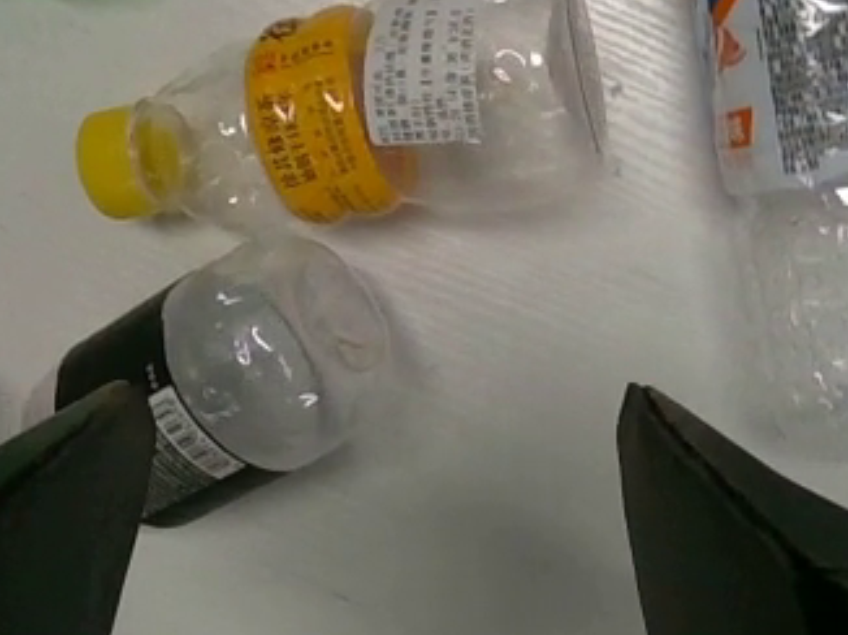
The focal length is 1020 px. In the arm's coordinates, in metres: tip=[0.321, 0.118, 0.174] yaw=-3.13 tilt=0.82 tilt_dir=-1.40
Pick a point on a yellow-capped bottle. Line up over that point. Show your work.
Yellow-capped bottle: pixel (446, 94)
Going straight down, the gripper lands at: (498, 309)
Offset right in the picture ≈ -0.005 m
Offset up in the picture ≈ 0.056 m
Picture right, in the arm's axes = (cos(yaw), sin(yaw)) = (cos(-3.13), sin(-3.13)) = (-1.000, -0.012)
Picture up, in the arm's axes = (-sin(yaw), cos(yaw)) = (0.012, -1.000)
Move = offset right · picture right + offset up · picture up = -0.005 · (-1.000, -0.012) + 0.056 · (0.012, -1.000) = (0.006, -0.056) m
Target = tip + move = (0.321, 0.118) + (0.006, -0.056) = (0.327, 0.062) m
Length of the move = √(0.006² + (-0.056)²) = 0.056 m
Already lined up (within 0.02 m)? 0.056 ≥ 0.02, so no
